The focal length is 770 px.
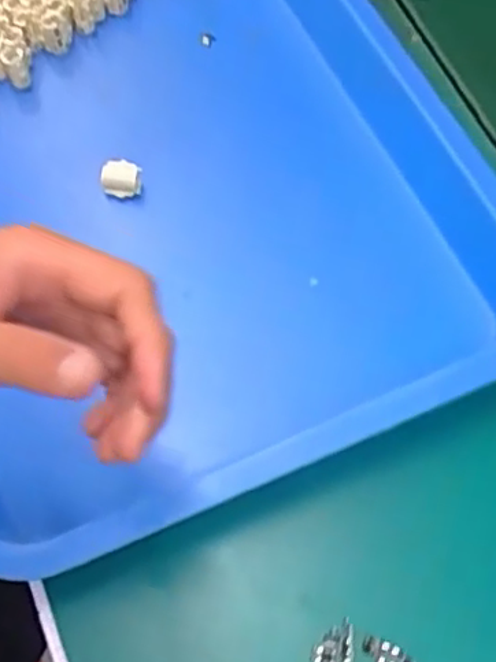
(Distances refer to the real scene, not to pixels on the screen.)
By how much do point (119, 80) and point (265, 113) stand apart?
4.07 inches

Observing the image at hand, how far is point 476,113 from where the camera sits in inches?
21.00

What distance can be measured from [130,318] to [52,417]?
16.0 centimetres

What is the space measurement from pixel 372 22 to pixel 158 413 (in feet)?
1.137

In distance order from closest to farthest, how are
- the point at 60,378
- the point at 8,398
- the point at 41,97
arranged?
the point at 60,378
the point at 8,398
the point at 41,97

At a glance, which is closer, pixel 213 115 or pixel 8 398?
pixel 8 398

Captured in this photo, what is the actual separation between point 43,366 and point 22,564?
13.6 centimetres

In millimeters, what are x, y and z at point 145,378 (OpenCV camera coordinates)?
(-37, 18, 276)

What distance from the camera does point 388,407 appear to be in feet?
1.238

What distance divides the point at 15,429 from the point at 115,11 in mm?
307

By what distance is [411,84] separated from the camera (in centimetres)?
48.9

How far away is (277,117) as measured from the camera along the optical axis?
552 millimetres

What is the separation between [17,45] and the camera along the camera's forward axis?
51.8 centimetres

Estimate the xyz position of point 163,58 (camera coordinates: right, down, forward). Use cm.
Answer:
(-5.9, -18.3, 56.6)

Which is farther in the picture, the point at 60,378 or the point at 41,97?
the point at 41,97

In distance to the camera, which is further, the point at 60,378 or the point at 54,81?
the point at 54,81

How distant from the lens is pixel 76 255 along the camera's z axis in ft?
0.928

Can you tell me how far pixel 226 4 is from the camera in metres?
0.584

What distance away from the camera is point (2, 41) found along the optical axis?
1.716 feet

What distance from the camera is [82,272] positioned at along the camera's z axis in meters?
0.281

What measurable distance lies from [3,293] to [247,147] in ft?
1.032

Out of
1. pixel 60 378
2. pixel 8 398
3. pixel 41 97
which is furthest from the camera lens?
pixel 41 97

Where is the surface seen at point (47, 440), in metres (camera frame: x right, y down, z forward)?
(-0.107, 0.059, 0.406)
